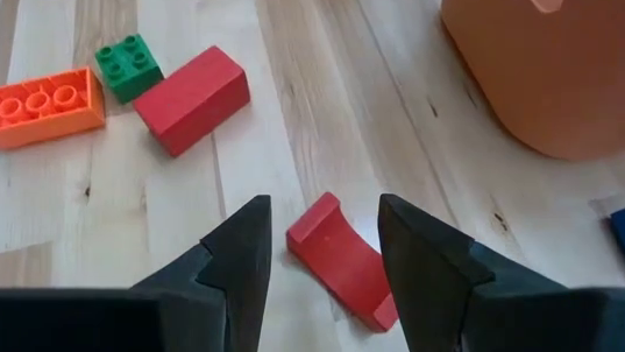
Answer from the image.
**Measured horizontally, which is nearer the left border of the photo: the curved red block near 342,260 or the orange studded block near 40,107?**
the orange studded block

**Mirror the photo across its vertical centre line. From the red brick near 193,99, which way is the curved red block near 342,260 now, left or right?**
left

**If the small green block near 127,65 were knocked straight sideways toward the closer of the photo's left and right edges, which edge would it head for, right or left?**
left

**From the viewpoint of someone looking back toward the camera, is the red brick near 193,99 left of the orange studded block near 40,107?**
yes

